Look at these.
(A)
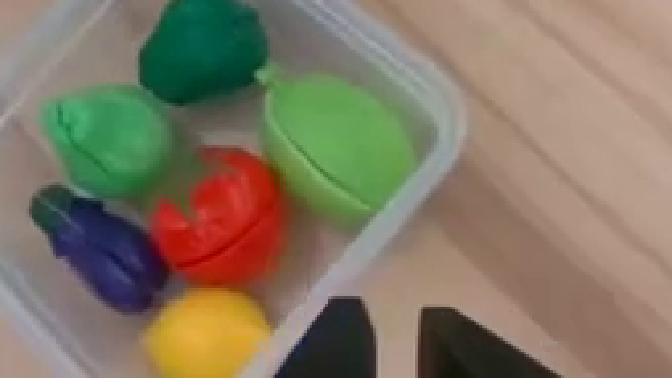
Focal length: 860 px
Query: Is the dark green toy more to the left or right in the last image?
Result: left
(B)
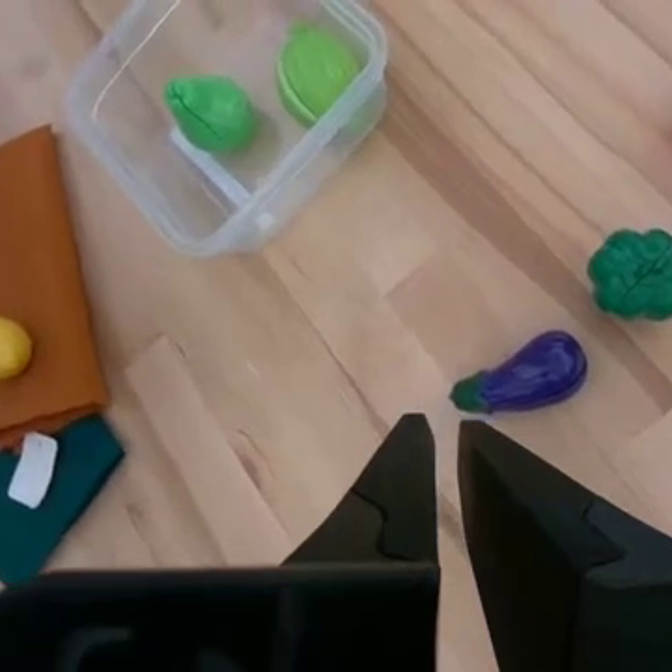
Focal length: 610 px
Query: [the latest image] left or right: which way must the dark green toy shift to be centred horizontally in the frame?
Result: left
